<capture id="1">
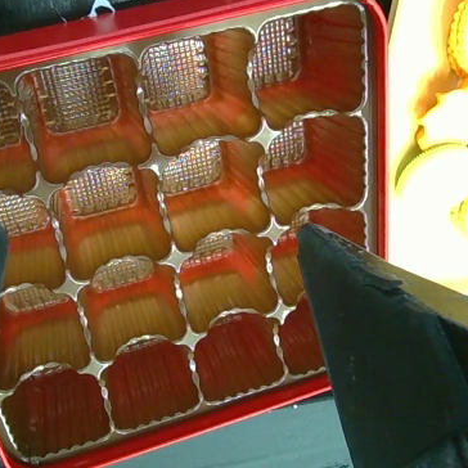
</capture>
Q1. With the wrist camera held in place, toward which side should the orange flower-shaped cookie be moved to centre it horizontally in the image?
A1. left

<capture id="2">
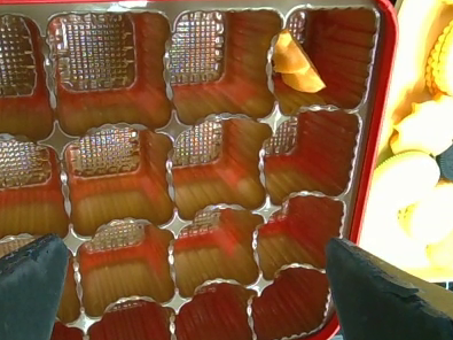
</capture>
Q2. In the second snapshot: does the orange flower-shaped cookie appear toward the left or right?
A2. right

